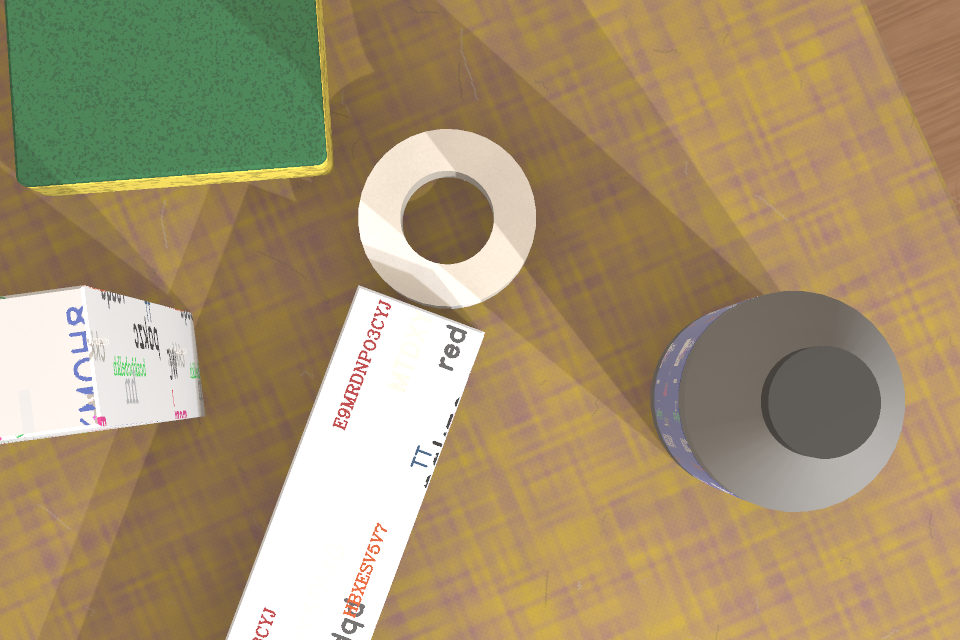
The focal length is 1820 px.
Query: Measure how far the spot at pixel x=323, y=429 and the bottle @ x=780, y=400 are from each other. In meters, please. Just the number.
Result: 0.175
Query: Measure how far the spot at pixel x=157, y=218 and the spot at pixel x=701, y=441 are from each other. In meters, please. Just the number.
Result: 0.222
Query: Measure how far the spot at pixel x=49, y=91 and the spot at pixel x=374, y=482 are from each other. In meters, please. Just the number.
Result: 0.169
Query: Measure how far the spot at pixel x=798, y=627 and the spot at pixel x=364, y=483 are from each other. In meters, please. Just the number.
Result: 0.162
